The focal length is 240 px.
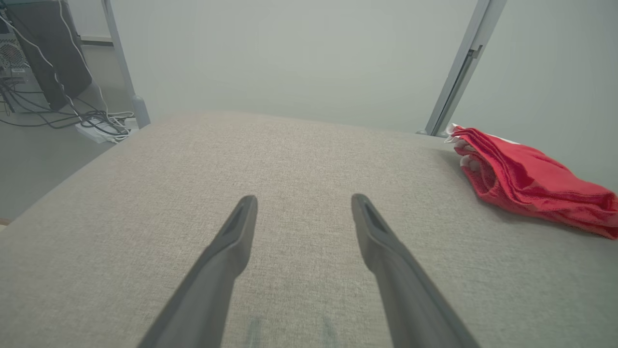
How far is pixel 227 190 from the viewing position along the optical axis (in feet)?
0.811

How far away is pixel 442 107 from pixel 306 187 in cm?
64.6

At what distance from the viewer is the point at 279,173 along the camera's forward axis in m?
0.276

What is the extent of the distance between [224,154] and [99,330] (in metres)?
0.203

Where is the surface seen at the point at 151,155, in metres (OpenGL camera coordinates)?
(-0.197, 0.017, -0.297)

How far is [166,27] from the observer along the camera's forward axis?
0.629 meters

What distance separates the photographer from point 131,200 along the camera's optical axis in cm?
22.9

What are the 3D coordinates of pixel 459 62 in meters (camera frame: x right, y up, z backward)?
(0.412, 0.293, -0.631)

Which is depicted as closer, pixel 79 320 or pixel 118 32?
pixel 79 320

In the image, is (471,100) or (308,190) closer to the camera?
(308,190)

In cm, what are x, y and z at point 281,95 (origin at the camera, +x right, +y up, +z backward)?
(-8.1, 22.5, -72.2)

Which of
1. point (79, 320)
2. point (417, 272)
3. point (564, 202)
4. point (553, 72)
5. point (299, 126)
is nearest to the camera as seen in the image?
point (417, 272)

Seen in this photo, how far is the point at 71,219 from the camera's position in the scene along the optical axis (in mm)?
209

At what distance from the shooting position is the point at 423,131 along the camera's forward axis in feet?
2.477

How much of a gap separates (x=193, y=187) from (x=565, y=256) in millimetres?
368

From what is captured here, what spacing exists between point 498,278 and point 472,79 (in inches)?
26.16

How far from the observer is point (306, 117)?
75.6 centimetres

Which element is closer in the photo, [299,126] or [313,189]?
[313,189]

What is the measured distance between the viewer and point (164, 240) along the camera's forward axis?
19.4cm

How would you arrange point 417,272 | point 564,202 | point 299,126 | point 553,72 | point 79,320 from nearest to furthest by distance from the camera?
point 417,272 → point 79,320 → point 564,202 → point 299,126 → point 553,72

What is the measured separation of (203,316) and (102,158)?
346 mm

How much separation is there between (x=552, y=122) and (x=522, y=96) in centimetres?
15.5

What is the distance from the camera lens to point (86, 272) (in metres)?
0.169
